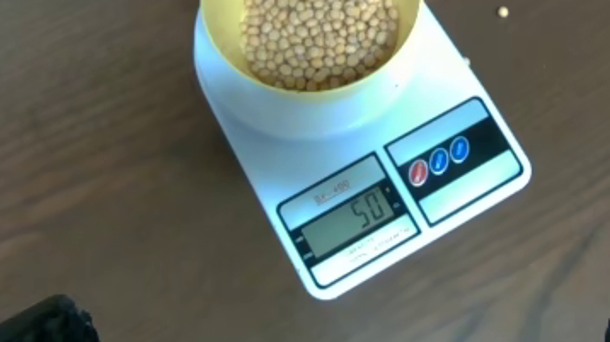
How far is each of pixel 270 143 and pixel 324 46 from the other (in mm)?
67

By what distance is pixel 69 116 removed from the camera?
382 millimetres

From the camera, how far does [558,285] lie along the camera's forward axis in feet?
1.042

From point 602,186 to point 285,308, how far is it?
0.207 meters

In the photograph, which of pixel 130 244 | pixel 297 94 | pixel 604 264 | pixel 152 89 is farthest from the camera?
pixel 152 89

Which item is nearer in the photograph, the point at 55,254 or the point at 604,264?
the point at 604,264

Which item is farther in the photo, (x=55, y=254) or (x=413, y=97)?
(x=55, y=254)

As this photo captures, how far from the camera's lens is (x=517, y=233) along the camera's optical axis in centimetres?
32.8

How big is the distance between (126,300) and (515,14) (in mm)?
312

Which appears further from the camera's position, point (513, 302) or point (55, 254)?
point (55, 254)

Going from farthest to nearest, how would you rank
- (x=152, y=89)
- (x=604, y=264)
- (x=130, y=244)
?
(x=152, y=89)
(x=130, y=244)
(x=604, y=264)

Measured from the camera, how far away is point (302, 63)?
317 millimetres

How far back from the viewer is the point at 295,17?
323mm

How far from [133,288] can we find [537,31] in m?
0.308

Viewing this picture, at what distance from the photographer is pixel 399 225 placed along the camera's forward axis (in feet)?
1.059

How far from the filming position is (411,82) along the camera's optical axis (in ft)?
1.098

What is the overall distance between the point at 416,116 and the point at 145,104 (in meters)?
0.180

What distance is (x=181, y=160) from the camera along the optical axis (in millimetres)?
364

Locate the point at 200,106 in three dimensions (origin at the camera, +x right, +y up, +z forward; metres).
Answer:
(-0.068, 0.043, 0.373)

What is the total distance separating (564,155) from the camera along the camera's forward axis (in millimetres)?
336

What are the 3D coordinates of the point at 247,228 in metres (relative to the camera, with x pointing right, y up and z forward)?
(-0.034, -0.035, 0.348)

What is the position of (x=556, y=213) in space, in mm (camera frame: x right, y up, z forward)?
(154, -26, 328)

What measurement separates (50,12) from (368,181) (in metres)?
0.262
